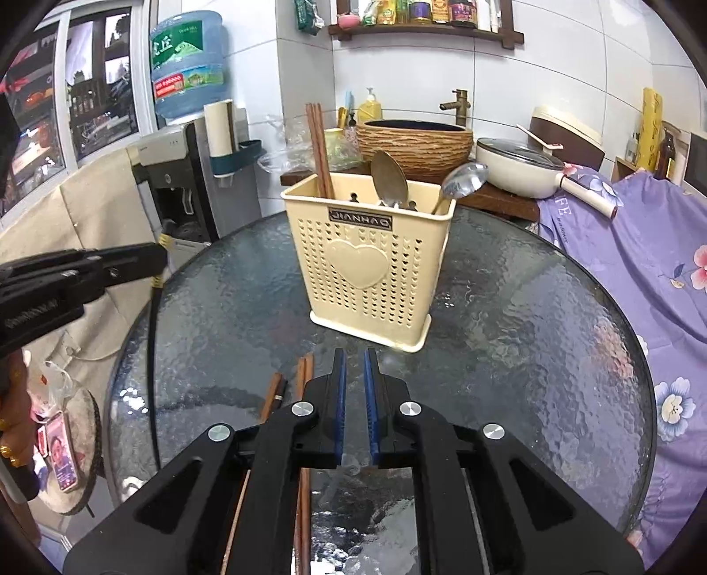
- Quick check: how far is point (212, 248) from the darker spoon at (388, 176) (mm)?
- 391 mm.
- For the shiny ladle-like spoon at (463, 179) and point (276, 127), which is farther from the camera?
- Point (276, 127).
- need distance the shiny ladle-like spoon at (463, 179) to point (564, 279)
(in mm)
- 325 mm.
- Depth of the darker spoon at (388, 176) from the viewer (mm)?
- 231 mm.
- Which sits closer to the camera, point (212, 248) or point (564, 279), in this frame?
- Point (564, 279).
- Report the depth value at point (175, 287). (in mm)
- 387 mm.
